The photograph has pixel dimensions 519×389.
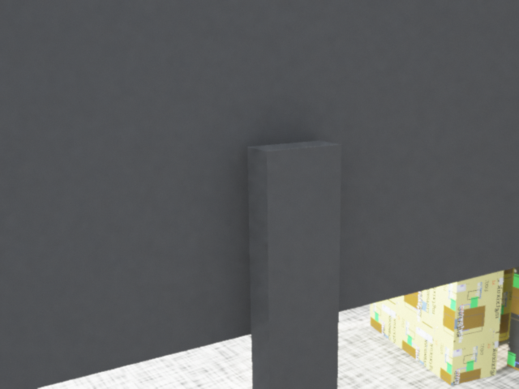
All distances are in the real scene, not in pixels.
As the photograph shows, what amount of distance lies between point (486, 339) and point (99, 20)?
0.509m

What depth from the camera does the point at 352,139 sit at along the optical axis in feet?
1.374

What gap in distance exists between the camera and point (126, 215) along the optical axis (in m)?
0.349

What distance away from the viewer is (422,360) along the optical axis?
66.4 cm

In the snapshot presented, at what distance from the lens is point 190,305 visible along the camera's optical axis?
1.247 ft

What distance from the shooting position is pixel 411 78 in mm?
435

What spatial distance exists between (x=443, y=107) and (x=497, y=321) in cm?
28.6

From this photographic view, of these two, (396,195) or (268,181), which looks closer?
(268,181)

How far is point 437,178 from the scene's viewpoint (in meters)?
0.466

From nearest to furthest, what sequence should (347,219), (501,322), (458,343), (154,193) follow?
1. (154,193)
2. (347,219)
3. (458,343)
4. (501,322)

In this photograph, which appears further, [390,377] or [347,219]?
[390,377]

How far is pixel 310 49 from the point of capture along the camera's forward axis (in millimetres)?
389

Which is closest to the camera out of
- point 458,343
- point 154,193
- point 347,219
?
point 154,193

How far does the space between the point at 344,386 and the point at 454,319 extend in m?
0.134

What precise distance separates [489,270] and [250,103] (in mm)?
278

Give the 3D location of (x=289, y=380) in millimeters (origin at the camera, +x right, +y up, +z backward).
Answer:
(20, -124, -397)

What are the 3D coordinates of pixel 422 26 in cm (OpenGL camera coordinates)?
(11.8, 12.2, -43.1)

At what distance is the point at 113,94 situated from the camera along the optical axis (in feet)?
1.092

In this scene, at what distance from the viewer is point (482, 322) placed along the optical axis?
0.619m

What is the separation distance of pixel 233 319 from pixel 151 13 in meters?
0.201

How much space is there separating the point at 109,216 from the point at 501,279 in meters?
0.441

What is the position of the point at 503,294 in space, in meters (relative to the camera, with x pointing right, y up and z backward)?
(0.286, -0.117, -0.694)
